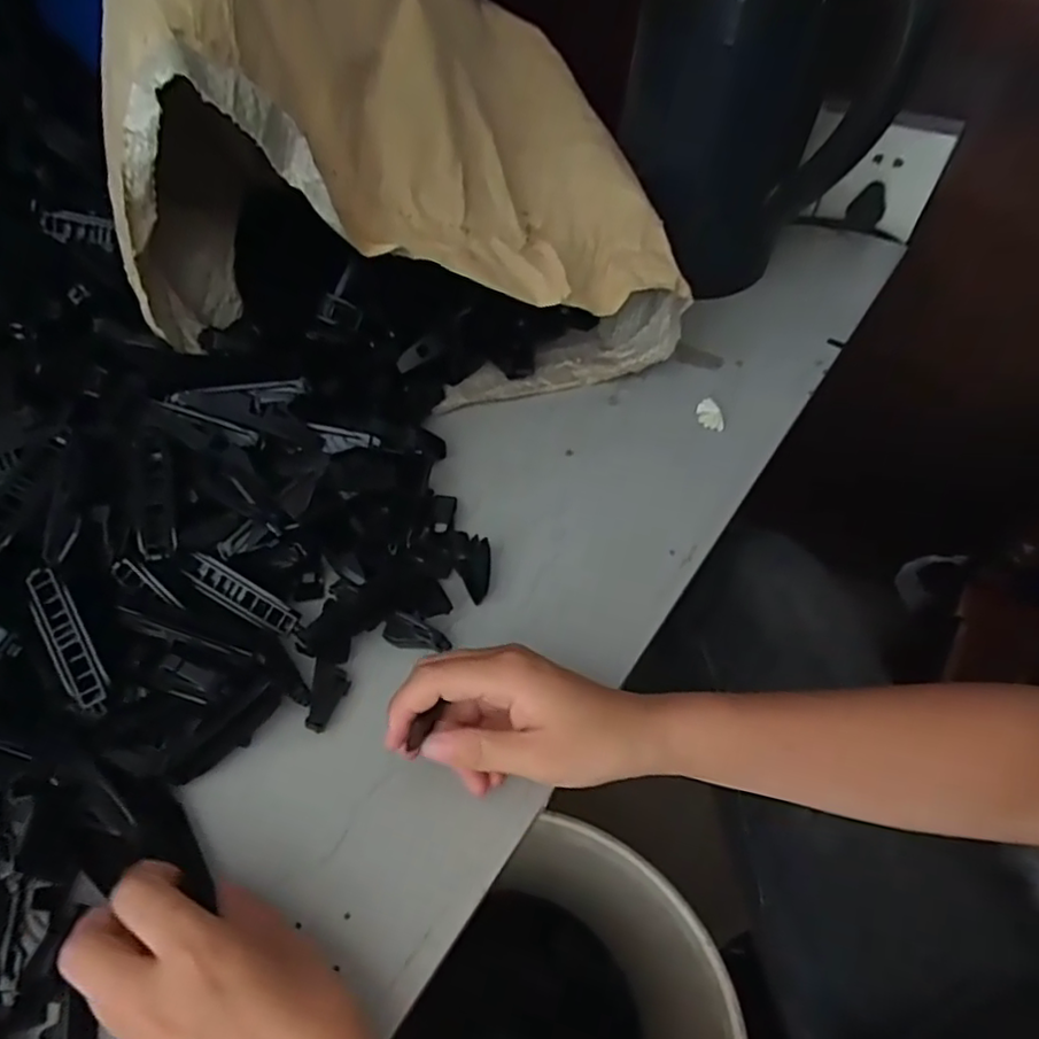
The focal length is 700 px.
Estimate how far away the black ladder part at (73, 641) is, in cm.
34.4
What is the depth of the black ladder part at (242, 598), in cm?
38.8
